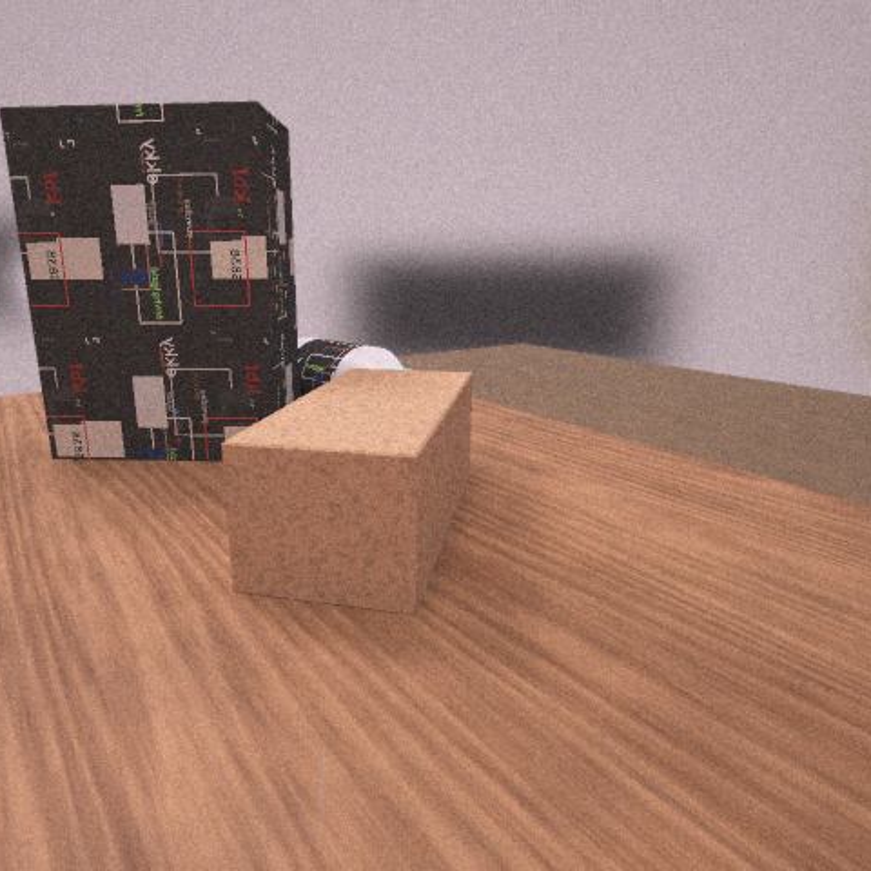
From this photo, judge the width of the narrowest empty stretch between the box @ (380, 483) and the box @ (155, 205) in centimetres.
3.9 centimeters.

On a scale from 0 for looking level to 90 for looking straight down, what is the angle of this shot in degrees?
16 degrees.

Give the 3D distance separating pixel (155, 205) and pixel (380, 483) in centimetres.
19.9 centimeters.

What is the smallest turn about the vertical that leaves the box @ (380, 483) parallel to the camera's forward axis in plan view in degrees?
9 degrees.

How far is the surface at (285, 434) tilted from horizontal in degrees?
0 degrees.

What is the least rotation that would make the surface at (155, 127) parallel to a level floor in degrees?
90 degrees.

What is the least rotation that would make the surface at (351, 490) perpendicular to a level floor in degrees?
0 degrees.

